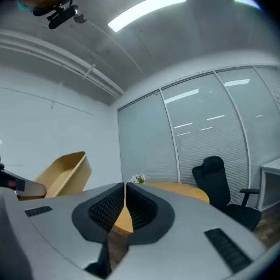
Going straight from the container near <62, 172> to the spot at pixel <194, 173> covers 109.2 cm.
Between the spot at pixel <170, 180> and the container near <62, 172>, the one that lies farther from the camera is the spot at pixel <170, 180>.
In camera coordinates, the spot at pixel <194, 173> has a depth of 81.7 cm.
The real-world distance between the spot at pixel <165, 186> and the spot at pixel <117, 73> is approximately 237.5 cm.
The Euclidean distance from the spot at pixel <170, 180> to the spot at pixel <74, 115> measures 189.2 cm.
The camera sees the spot at pixel <117, 73> at a depth of 156.1 cm.
Looking through the camera, the spot at pixel <74, 115> is about 111.8 cm away.
